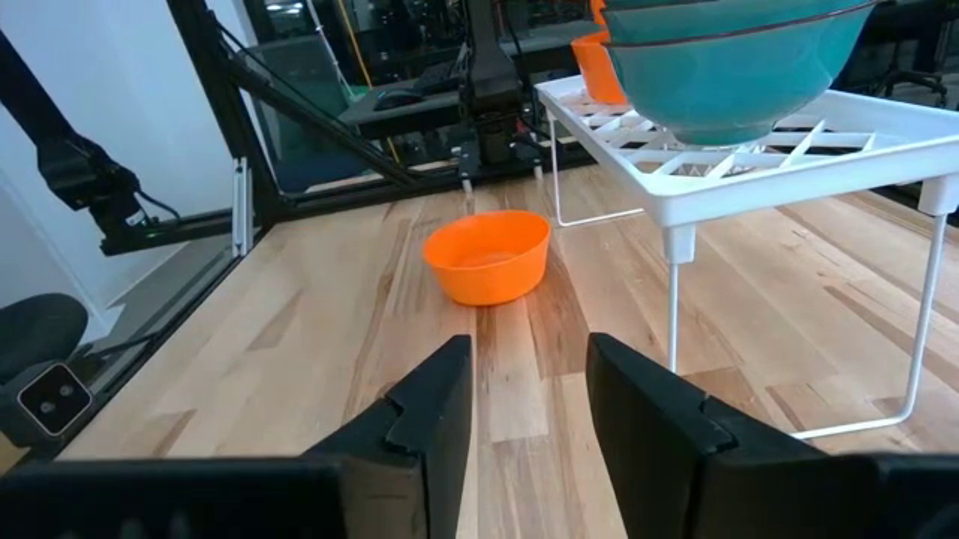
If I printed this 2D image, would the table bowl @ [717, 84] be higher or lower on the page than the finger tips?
The table bowl @ [717, 84] is higher in the 2D image.
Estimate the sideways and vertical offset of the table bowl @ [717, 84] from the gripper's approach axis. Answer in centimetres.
The in-plane displacement from the gripper axis to the table bowl @ [717, 84] amounts to 8.7 cm right and 5.8 cm up.
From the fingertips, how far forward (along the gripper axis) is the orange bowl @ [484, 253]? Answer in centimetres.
About 38.4 cm along the axis.
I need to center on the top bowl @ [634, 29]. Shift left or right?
Right, I think.
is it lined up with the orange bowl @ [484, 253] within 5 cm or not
No.
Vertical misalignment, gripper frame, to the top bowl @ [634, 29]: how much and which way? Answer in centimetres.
Nudge it 8.1 cm up.
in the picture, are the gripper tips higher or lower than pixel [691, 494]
In the picture, the gripper tips appear higher than pixel [691, 494].
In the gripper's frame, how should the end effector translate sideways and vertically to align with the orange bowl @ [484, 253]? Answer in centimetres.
Move the gripper 1.4 cm left and 10.5 cm down.
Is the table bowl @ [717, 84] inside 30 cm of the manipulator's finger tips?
Yes.
